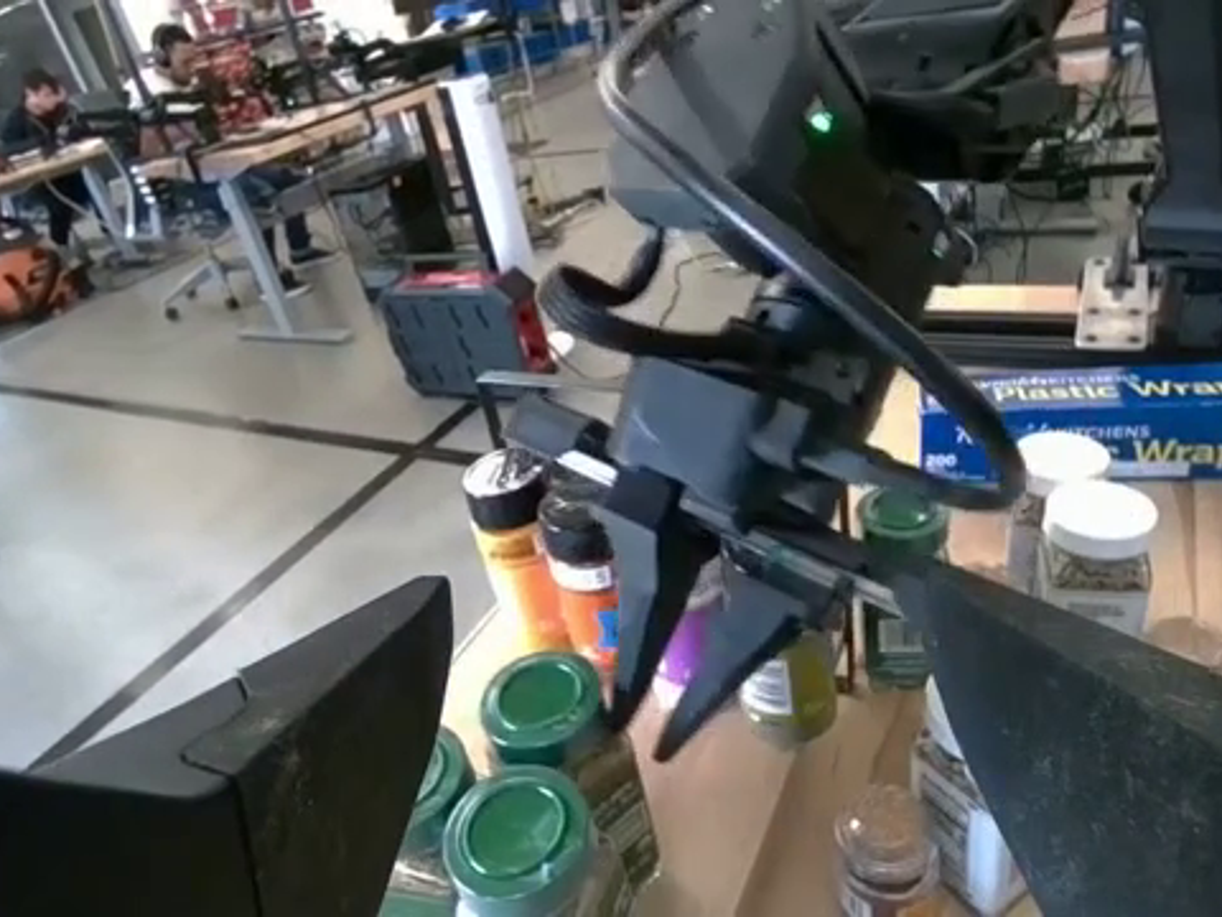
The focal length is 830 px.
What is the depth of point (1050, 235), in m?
2.809
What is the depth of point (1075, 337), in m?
0.692
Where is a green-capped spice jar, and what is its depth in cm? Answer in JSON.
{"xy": [543, 691], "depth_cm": 28.9}
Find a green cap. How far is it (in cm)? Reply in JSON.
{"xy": [523, 818], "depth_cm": 24.5}
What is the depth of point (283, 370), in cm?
340.6
